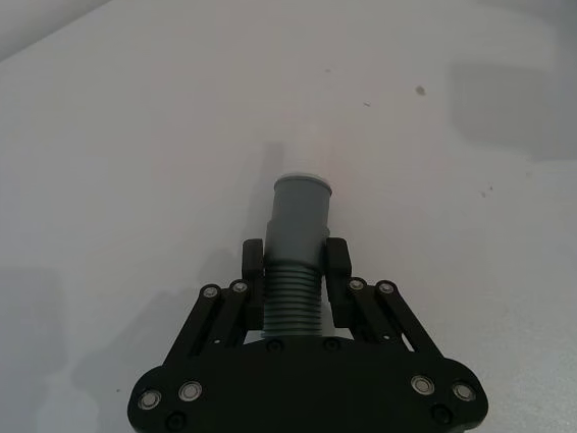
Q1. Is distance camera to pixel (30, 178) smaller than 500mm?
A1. Yes

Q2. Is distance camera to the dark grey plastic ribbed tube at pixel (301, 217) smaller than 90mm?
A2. No

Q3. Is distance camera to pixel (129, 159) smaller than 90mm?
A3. No

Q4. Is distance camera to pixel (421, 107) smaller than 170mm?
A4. No

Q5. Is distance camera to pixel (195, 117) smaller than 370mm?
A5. Yes

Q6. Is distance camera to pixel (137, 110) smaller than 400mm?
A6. Yes

